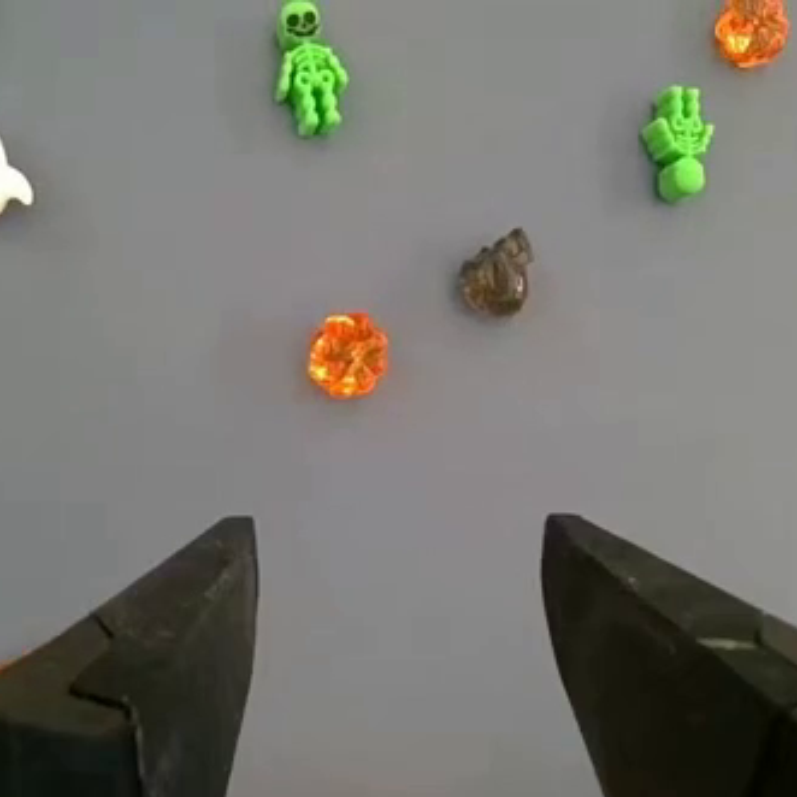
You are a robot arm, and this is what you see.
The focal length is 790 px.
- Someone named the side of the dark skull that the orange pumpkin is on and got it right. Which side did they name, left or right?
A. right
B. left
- B
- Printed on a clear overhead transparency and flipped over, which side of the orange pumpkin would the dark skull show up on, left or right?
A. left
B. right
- A
